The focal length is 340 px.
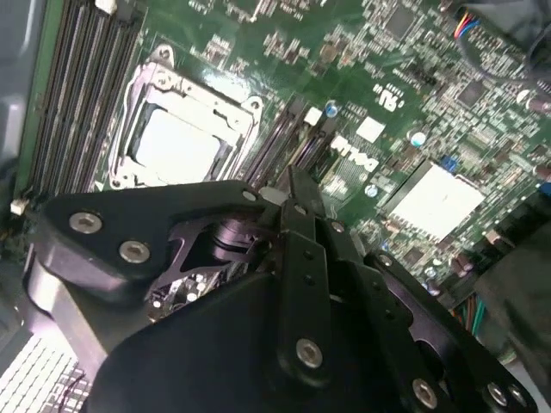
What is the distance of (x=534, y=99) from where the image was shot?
0.191 meters

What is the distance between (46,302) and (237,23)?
6.22 inches

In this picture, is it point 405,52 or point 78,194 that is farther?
point 405,52

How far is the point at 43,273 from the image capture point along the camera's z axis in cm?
7.0

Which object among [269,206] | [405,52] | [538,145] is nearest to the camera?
[269,206]

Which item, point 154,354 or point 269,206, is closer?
point 154,354

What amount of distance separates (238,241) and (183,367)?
0.061 m

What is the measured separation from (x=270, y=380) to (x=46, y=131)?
8.62 inches

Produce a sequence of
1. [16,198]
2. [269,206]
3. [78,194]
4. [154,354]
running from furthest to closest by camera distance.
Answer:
1. [16,198]
2. [269,206]
3. [78,194]
4. [154,354]

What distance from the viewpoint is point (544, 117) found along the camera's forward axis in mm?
196

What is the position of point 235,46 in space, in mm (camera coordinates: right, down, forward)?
(-21, -85, 182)

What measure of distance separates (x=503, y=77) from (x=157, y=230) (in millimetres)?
188

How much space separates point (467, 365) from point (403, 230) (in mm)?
160

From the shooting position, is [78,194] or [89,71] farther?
[89,71]

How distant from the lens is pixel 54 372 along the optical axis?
0.231 meters

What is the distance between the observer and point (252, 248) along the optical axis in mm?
119

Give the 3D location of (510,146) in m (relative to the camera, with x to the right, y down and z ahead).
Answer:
(0.144, -0.035, 0.206)

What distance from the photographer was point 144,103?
0.196 meters

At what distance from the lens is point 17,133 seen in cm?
21.2

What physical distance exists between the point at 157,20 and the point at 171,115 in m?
0.049

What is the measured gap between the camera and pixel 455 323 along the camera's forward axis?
10.4 centimetres

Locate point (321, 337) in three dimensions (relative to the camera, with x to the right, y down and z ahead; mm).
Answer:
(10, 27, 69)

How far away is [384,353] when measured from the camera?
73 millimetres
